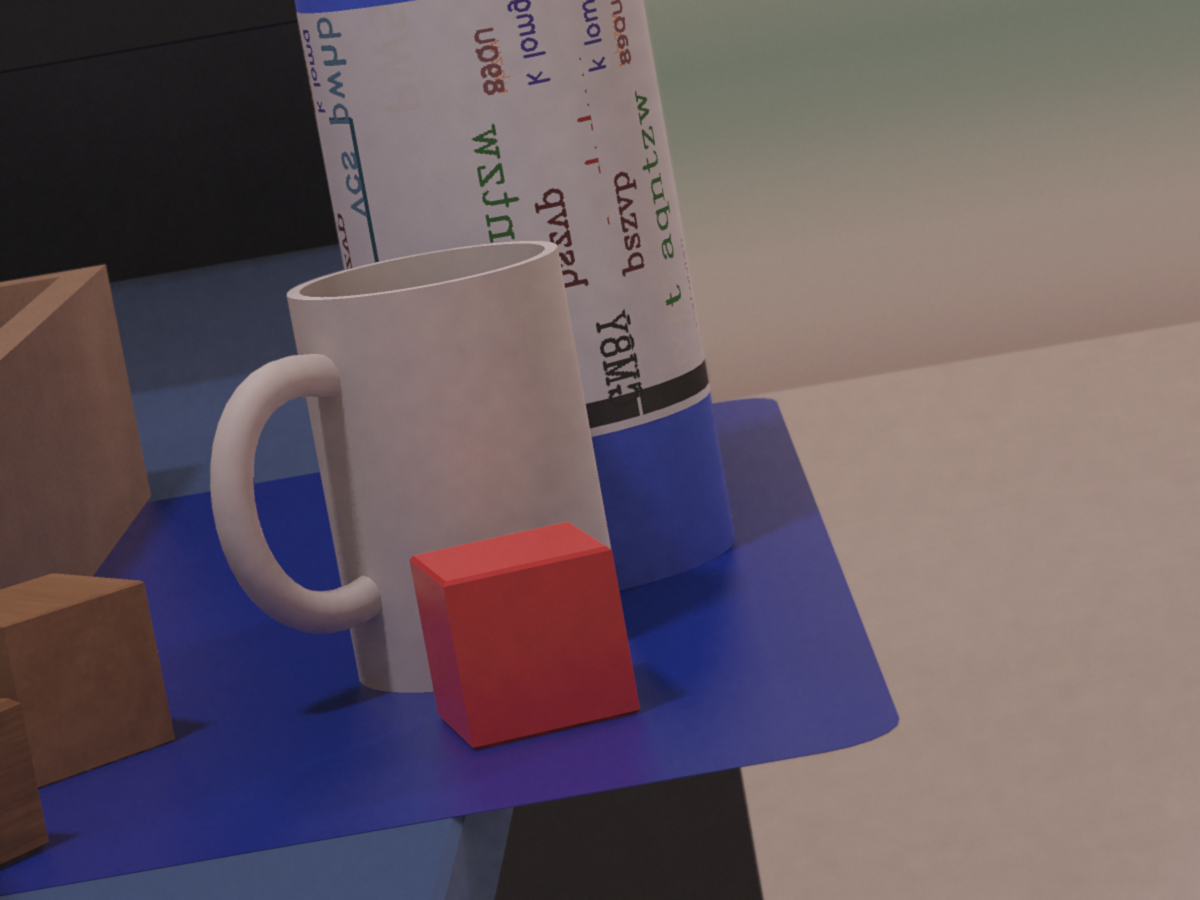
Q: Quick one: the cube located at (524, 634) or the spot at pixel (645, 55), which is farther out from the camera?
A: The spot at pixel (645, 55).
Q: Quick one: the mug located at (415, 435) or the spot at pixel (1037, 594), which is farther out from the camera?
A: The spot at pixel (1037, 594).
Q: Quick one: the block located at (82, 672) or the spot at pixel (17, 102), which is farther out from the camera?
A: The spot at pixel (17, 102).
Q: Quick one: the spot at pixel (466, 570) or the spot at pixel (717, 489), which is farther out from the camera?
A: The spot at pixel (717, 489).
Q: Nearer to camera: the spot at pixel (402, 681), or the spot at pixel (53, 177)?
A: The spot at pixel (402, 681).
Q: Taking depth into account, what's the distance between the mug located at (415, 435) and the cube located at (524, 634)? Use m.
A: About 0.073 m.
